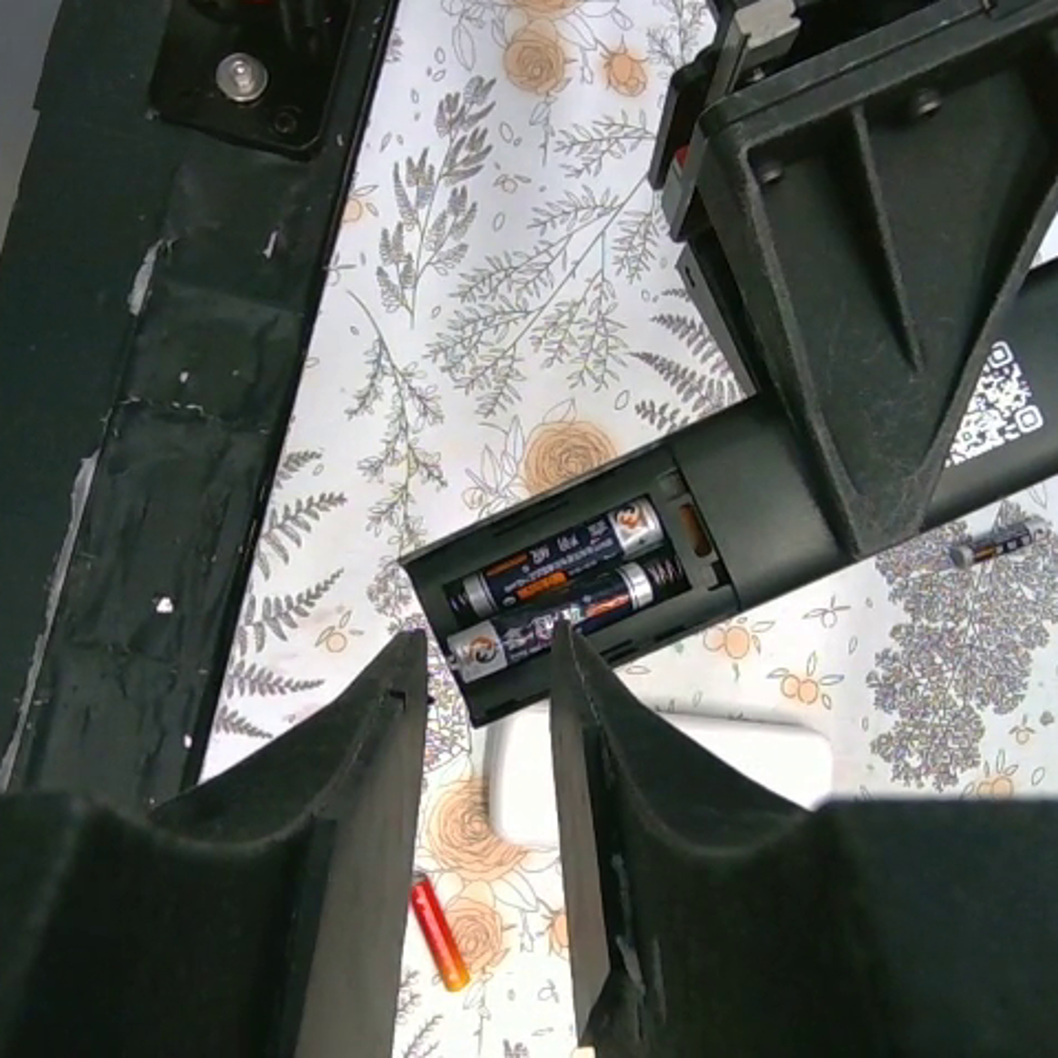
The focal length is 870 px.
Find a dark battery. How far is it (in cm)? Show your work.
Pixel: (624, 530)
Edges: (452, 609), (658, 518)
Apparent size = √((658 - 452)² + (609 - 518)²) = 225 px
Real size ≈ 4.6 cm
Depth = focal length × real size / apparent size = 870 × 4.6 / 225 = 17.8 cm
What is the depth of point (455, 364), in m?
0.351
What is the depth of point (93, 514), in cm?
33.1
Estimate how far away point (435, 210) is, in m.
0.355
